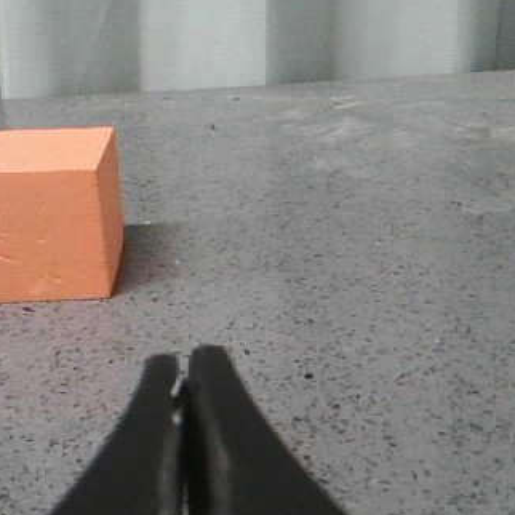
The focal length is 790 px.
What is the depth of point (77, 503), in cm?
7.5
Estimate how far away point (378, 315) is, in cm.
31.9
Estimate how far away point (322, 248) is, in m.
0.379
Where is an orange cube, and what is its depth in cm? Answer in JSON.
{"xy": [37, 216], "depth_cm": 33.1}
